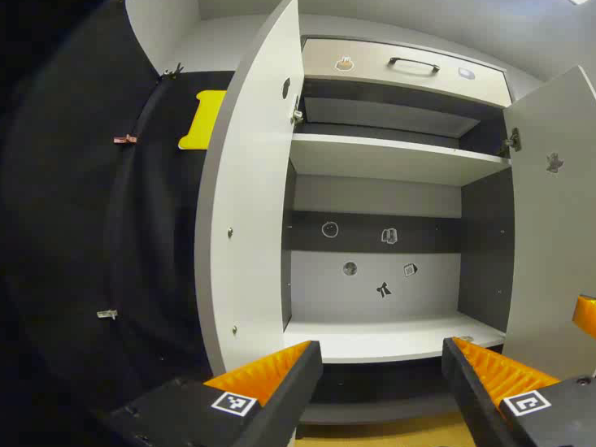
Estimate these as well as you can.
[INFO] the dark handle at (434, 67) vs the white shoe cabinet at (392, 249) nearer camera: dark handle
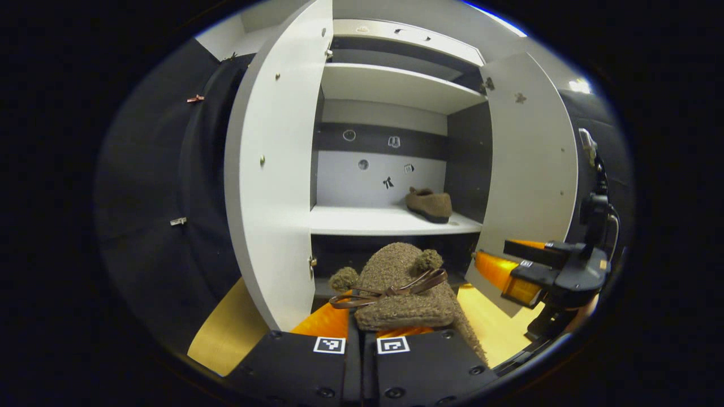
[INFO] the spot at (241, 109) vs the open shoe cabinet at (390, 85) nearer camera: spot at (241, 109)
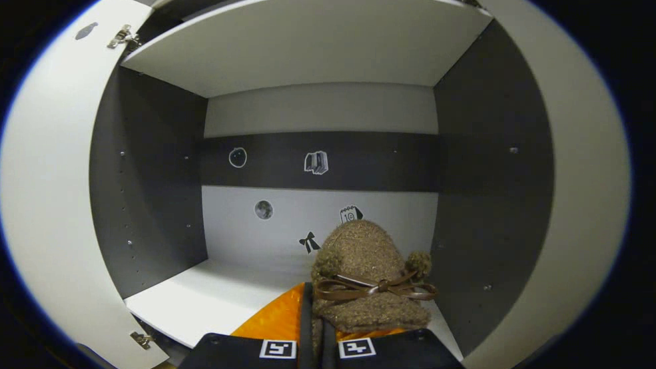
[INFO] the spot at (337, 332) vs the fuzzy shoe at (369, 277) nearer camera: spot at (337, 332)
